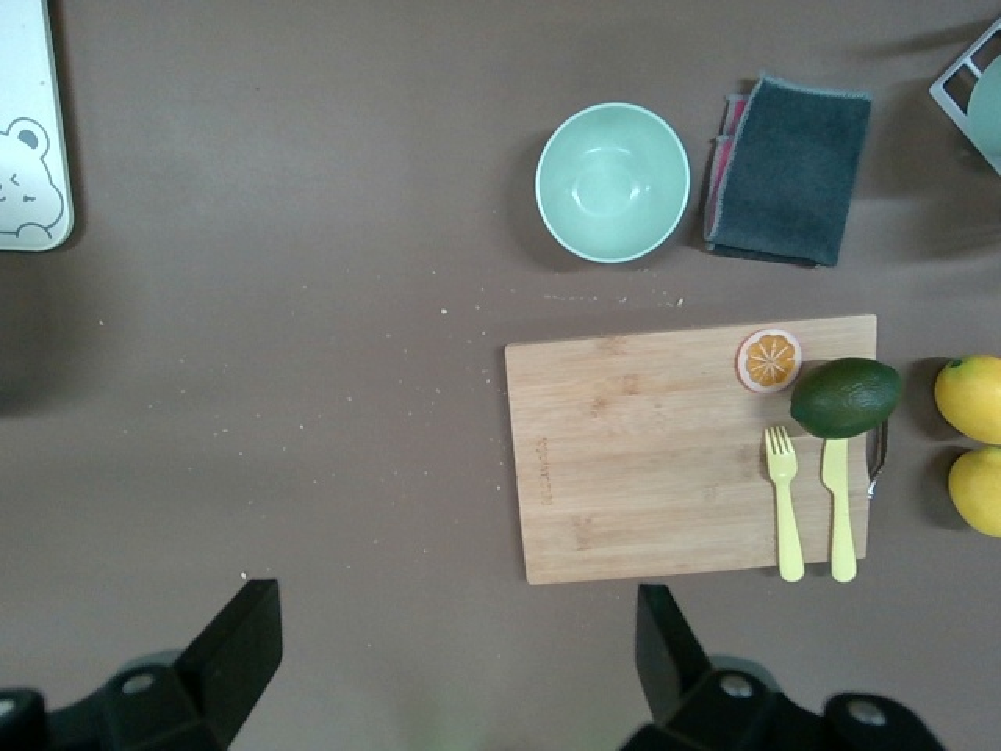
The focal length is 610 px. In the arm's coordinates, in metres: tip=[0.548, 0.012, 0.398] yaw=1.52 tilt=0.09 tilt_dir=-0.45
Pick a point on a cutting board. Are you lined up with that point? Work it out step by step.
Cutting board: at (688, 445)
Going straight down, the gripper lands at: (502, 358)
Offset right in the picture: about 0.169 m
Offset up in the picture: about -0.080 m
Picture right, in the arm's axes = (cos(yaw), sin(yaw)) = (cos(1.52), sin(1.52)) = (0.051, 0.999)
Picture up, in the arm's axes = (-sin(yaw), cos(yaw)) = (-0.999, 0.051)
Move = offset right * picture right + offset up * picture up = 0.169 * (0.051, 0.999) + (-0.080) * (-0.999, 0.051) = (0.089, 0.165) m
Target = tip + move = (0.548, 0.012) + (0.089, 0.165) = (0.637, 0.177) m
Length of the move = sqrt(0.089^2 + 0.165^2) = 0.187 m
Lined up (within 0.02 m)? 0.187 >= 0.02, so no
